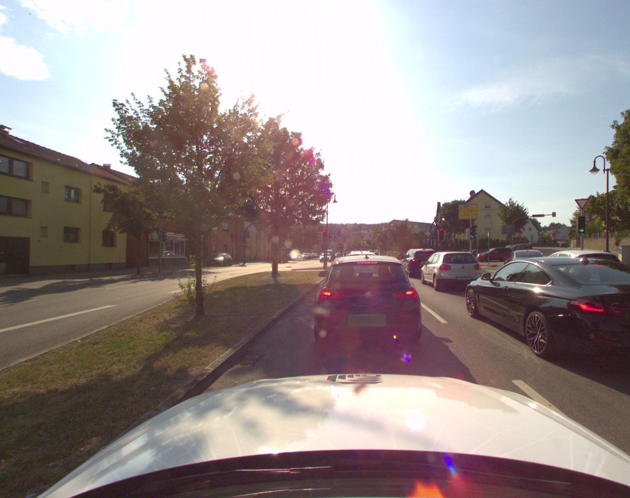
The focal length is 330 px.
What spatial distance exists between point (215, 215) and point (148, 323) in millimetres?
2686

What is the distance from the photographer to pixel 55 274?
75.5 feet

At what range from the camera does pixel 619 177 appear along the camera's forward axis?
1266 centimetres

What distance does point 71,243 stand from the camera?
24.7 m

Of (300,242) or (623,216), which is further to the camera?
(300,242)

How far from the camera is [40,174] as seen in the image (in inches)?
879

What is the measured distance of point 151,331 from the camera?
20.4 ft

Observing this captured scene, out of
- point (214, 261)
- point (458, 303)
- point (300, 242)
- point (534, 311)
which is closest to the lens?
point (534, 311)

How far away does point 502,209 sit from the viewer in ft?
180

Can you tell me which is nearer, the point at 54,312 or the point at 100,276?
the point at 54,312

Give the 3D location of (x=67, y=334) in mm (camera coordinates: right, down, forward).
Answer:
(-4573, 1572, 6775)

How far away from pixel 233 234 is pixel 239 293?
142ft

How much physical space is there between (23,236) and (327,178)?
18255mm

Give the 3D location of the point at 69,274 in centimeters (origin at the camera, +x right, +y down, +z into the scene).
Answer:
(-1575, 164, 2358)

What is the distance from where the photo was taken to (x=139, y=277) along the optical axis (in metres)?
23.3

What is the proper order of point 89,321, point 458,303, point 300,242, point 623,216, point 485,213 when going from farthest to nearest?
point 300,242 > point 485,213 > point 623,216 > point 458,303 > point 89,321

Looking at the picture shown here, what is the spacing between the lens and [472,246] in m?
52.4

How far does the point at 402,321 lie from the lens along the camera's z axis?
487 cm

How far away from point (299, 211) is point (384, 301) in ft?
38.5

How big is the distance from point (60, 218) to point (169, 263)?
538 inches

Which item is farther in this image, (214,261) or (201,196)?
(214,261)

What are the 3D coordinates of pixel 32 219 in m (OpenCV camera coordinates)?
(-16.68, -1.74, 21.87)

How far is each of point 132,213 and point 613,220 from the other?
32.7 meters
